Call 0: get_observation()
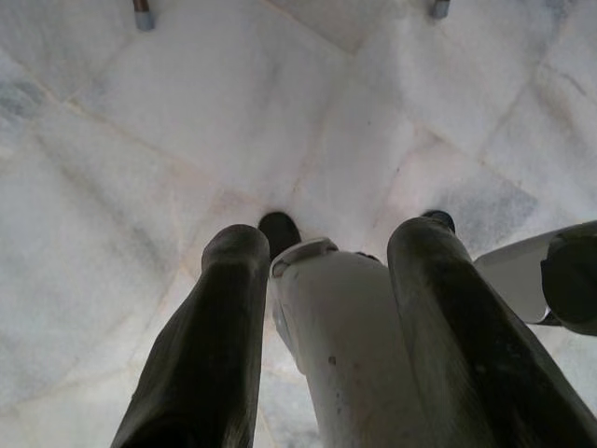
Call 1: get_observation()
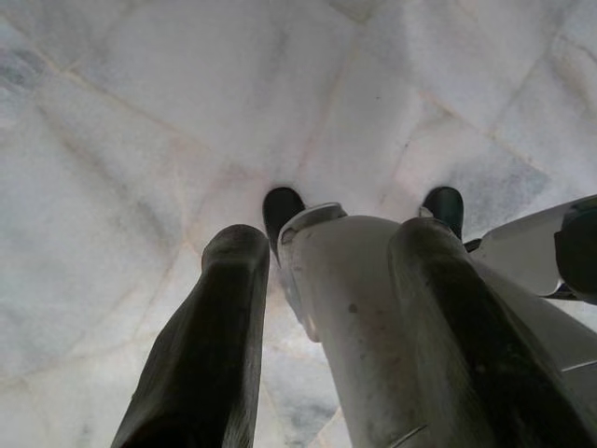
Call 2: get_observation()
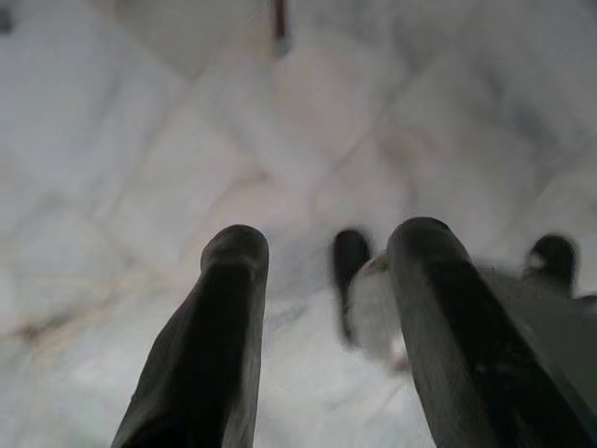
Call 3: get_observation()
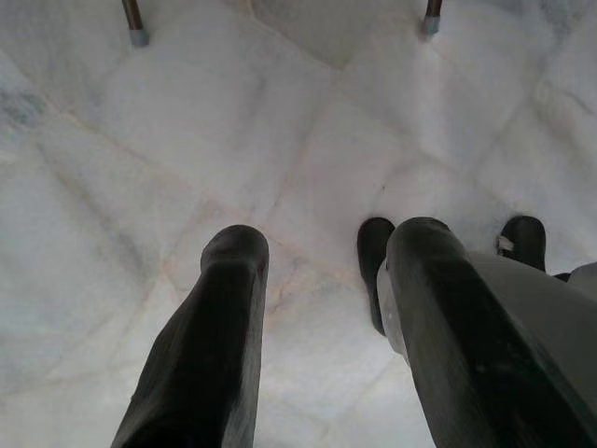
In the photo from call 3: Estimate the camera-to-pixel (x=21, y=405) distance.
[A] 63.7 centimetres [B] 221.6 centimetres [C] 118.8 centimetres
A
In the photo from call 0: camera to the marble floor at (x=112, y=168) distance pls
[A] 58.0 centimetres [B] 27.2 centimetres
A
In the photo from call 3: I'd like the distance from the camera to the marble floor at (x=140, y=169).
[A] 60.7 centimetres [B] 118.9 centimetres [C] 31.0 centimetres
A
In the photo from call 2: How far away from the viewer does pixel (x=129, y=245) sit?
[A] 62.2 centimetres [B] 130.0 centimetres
A
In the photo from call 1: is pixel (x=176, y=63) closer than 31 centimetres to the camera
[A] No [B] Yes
A
